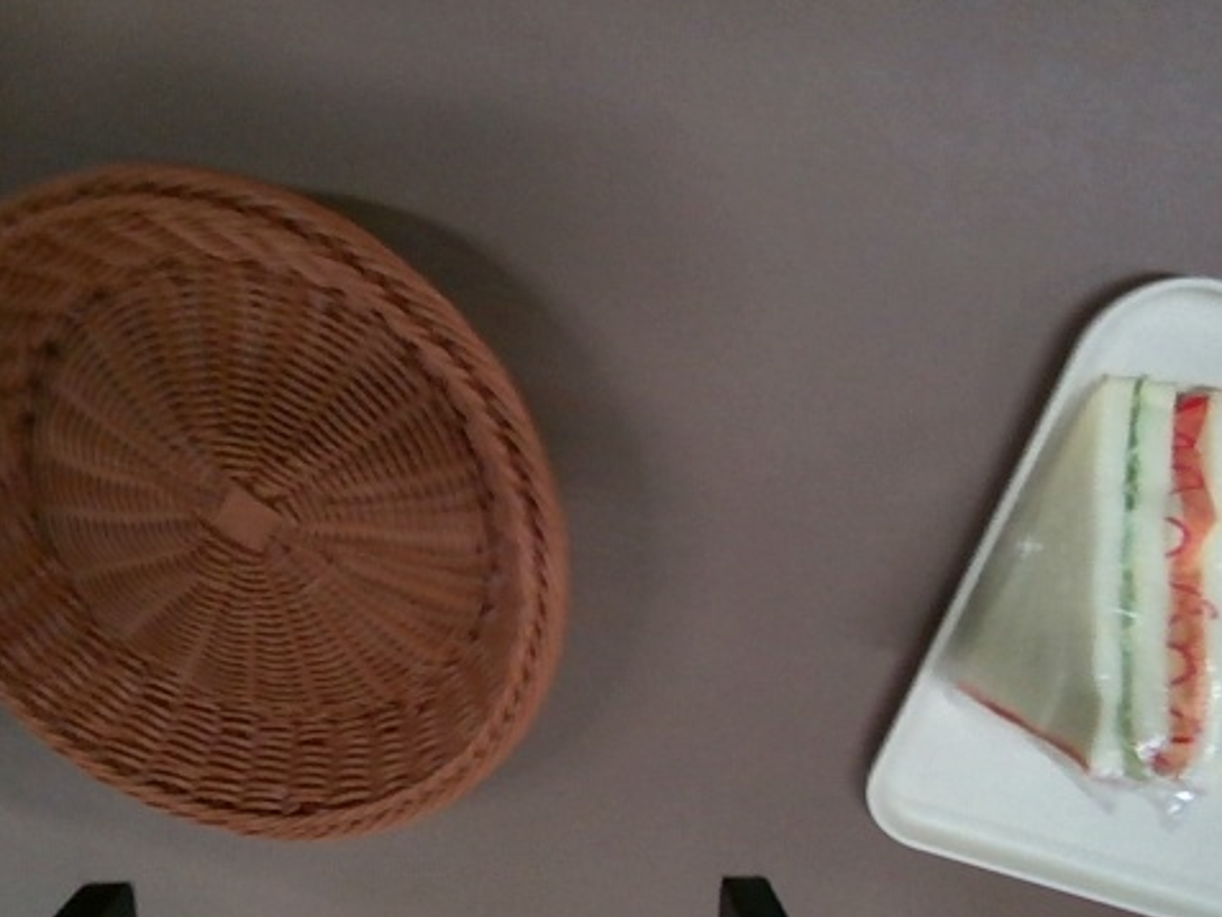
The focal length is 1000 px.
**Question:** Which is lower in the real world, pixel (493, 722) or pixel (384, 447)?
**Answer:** pixel (384, 447)

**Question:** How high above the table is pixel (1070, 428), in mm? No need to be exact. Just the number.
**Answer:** 0

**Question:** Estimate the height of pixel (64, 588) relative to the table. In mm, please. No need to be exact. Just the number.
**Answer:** 16

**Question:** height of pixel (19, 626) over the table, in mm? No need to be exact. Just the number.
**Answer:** 37

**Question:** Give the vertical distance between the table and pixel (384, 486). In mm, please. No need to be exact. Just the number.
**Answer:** 20

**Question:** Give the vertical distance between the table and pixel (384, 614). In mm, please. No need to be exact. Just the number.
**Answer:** 16

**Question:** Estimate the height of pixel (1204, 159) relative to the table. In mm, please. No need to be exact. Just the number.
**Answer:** 0

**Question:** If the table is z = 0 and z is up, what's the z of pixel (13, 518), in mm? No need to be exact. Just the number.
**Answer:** 22

